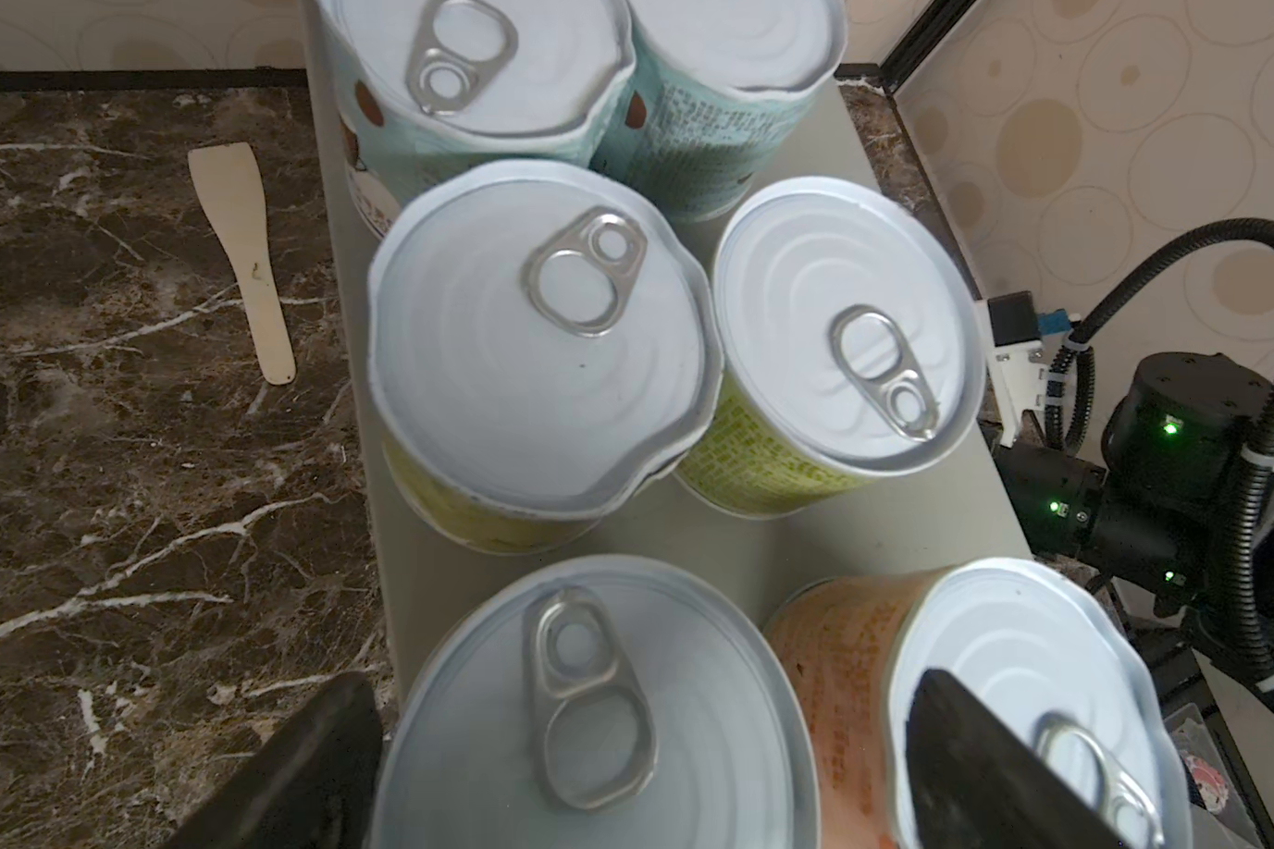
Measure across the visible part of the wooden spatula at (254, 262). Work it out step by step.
Physical size ≈ 21.0 cm
Edge pixels: (216, 146), (293, 378)
Size in pixels = sqrt((293 - 216)^2 + (378 - 146)^2) = 244 px
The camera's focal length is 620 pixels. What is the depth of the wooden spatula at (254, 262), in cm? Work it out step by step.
Distance from the camera = focal length * physical size / size in pixels = 620 * 21.0 / 244 = 53.4 cm
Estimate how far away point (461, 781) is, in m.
0.093
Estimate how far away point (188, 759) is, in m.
0.402
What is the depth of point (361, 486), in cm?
48.6
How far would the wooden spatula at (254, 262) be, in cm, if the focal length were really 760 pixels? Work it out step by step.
Distance from the camera = focal length * physical size / size in pixels = 760 * 21.0 / 244 = 65.4 cm
